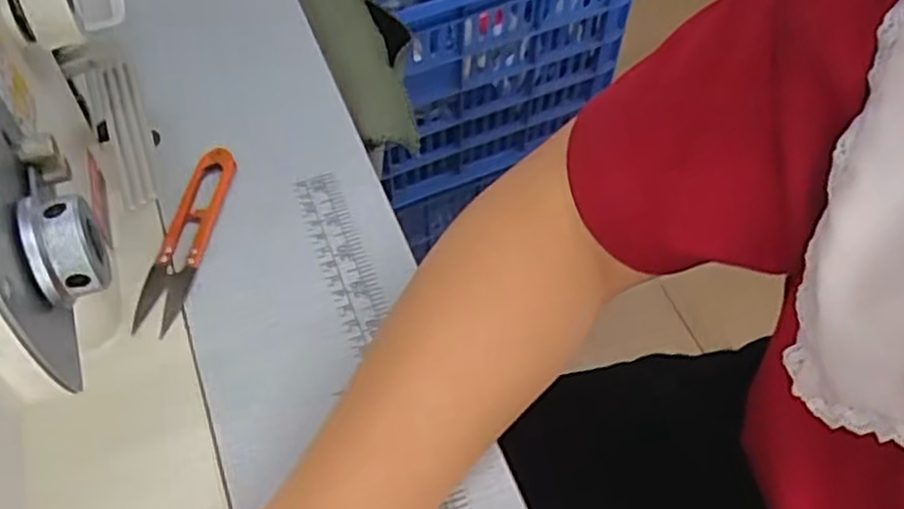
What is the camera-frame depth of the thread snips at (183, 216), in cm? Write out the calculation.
Opposite edges: (214, 148), (133, 334)
Actual size across the view ≈ 11.2 cm
Apparent size = sqrt((214 - 133)^2 + (334 - 148)^2) = 203 px
Focal length ≈ 760 px
Depth = focal length * actual size / apparent size = 760 * 11.2 / 203 = 41.9 cm
